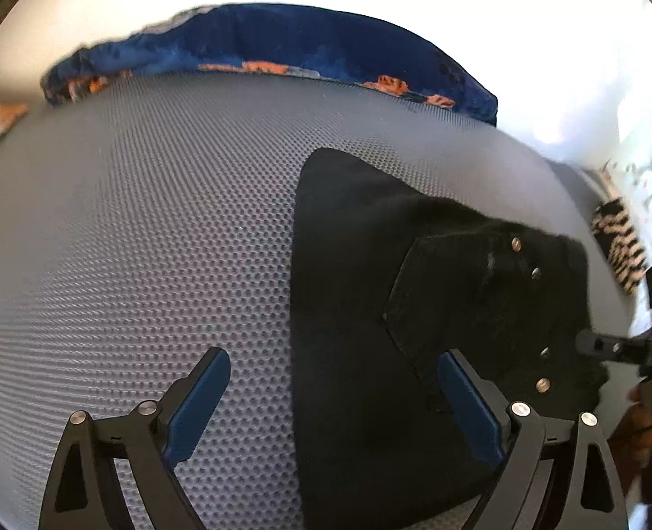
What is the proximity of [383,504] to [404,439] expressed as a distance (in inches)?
1.55

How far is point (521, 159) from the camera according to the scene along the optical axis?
411 millimetres

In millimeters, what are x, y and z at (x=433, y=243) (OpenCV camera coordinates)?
(67, -14, 165)

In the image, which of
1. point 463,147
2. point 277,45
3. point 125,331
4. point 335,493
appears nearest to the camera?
point 335,493

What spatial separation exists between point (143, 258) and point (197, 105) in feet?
0.680

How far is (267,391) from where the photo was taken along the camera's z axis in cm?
13.6

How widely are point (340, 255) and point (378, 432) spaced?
0.324 feet

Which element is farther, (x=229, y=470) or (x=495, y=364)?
(x=495, y=364)

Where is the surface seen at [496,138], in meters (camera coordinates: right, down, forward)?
(0.321, -0.243, 0.413)

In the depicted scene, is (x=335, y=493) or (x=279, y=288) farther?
(x=279, y=288)

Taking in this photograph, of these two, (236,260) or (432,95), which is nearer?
(236,260)

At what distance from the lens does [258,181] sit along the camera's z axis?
21.3 cm

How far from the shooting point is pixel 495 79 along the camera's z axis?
15.52 inches

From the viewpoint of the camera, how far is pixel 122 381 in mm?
115

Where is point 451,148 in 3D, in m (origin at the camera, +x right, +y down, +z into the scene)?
(0.171, -0.161, 0.328)

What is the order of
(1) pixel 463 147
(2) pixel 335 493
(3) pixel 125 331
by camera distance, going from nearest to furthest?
(2) pixel 335 493, (3) pixel 125 331, (1) pixel 463 147

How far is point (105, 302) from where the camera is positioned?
0.439ft

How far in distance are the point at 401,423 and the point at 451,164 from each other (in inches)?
11.73

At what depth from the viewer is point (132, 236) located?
16.2 centimetres

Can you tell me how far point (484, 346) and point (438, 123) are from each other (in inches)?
13.77

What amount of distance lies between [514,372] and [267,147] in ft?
0.892

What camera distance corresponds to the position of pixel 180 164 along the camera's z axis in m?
0.206

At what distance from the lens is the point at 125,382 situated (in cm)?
11.6
